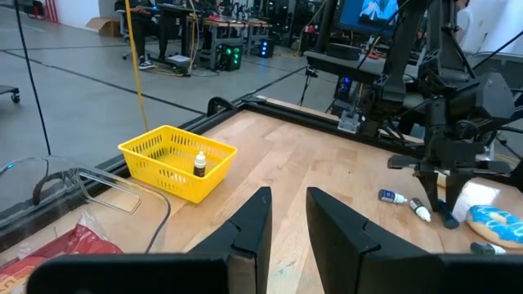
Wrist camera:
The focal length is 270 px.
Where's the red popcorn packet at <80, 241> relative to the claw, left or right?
left
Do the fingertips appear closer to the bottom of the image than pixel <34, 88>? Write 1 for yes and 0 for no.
1
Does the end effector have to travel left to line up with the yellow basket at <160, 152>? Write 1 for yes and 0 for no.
1
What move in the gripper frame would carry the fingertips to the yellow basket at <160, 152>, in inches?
7.8 left, 4.4 down and 13.7 forward
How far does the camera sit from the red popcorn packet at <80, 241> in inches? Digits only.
10.4
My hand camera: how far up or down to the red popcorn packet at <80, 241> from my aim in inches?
4.8 down
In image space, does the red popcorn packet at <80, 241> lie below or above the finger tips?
below
